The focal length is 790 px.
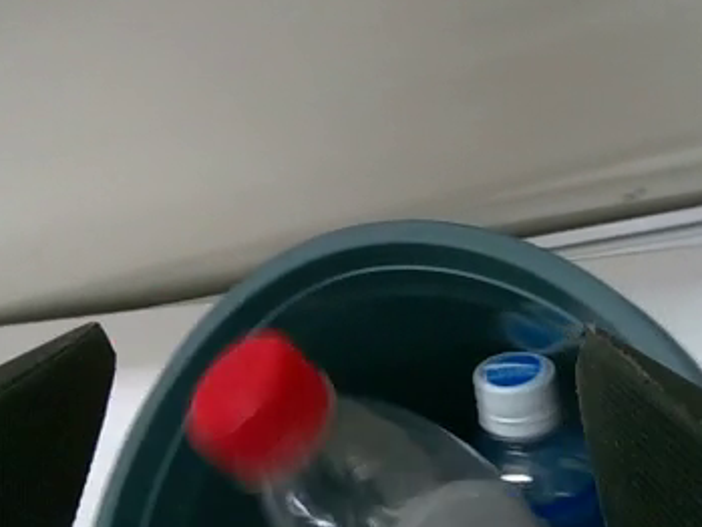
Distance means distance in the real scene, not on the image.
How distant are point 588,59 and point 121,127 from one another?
0.807ft

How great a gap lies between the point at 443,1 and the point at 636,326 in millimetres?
169

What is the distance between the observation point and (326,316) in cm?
30.4

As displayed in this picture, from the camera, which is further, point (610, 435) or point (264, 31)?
point (264, 31)

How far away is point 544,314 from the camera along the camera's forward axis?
10.21 inches

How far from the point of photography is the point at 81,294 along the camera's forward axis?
70.1 cm

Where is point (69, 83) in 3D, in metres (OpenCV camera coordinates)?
(-0.140, -0.089, 0.393)

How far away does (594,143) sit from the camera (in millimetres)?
421

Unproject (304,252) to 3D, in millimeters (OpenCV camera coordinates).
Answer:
(-16, -4, 284)

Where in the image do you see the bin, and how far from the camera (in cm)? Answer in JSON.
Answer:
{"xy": [163, 429], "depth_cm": 30.2}

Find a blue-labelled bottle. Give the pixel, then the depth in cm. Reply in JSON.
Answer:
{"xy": [519, 419], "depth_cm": 30.2}

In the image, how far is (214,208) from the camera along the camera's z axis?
1.698 ft

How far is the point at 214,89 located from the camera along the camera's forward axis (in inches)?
15.38

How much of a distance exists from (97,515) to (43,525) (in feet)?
0.60

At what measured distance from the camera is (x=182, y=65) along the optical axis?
37.4 centimetres

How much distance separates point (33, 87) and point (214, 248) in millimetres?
209

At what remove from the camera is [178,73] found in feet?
1.25

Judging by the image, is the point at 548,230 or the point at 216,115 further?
the point at 548,230
